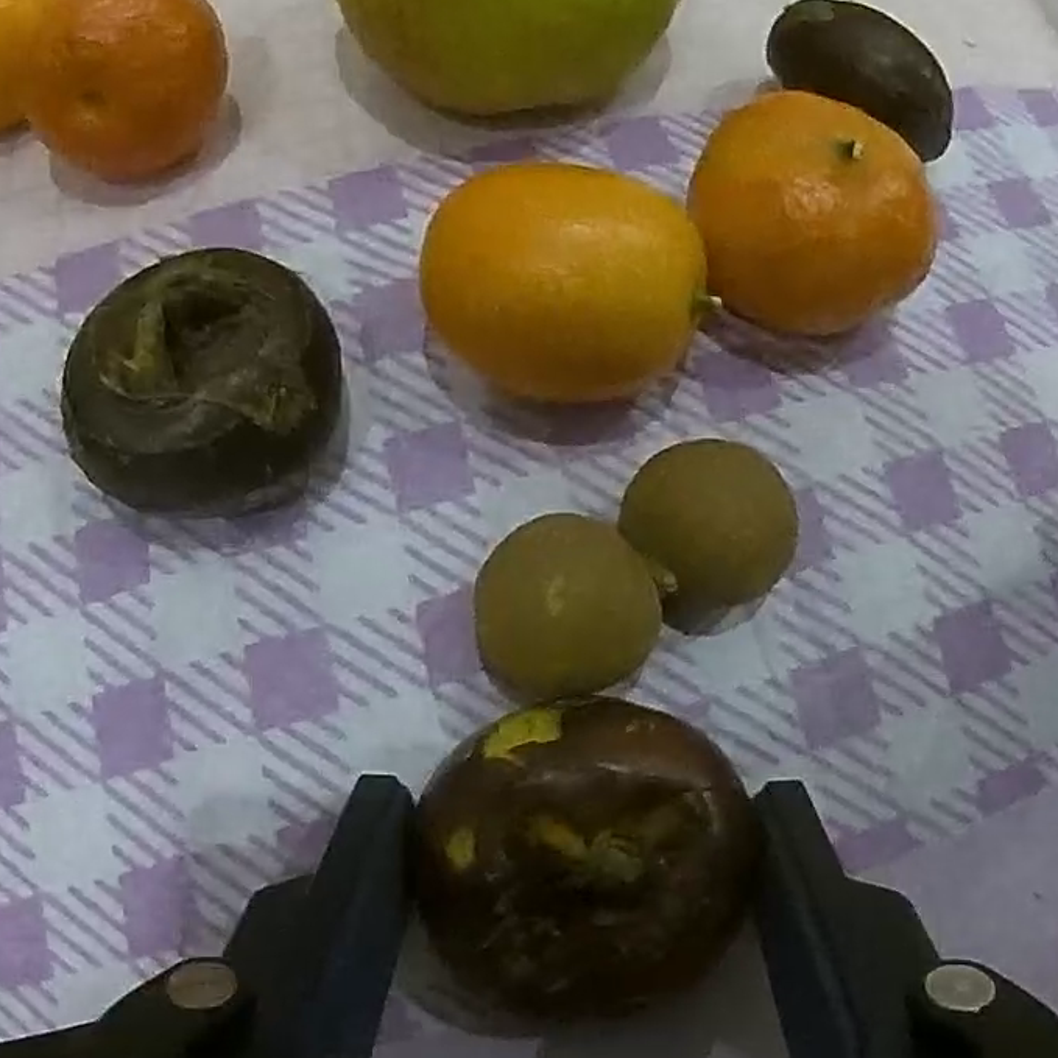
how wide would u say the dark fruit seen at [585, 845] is 1.6 inches
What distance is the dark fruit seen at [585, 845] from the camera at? 4.1 inches
